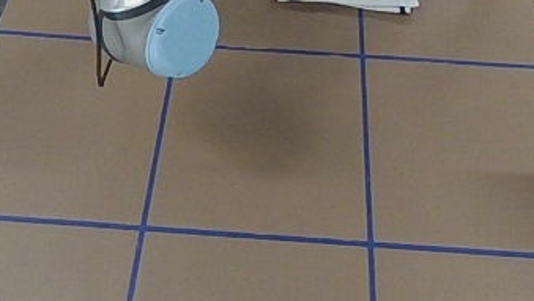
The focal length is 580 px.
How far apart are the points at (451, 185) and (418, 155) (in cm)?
8.0
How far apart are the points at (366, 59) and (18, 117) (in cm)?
72.0
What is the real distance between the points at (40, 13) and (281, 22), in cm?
53.9
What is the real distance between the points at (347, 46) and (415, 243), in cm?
43.5
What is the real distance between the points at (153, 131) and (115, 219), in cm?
18.4
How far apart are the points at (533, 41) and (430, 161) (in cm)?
39.3
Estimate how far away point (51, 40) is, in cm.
126.3
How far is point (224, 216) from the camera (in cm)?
103.4
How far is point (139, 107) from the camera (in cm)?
116.4
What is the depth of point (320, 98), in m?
1.18
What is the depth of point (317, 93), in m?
1.19
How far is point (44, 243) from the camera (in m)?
1.01
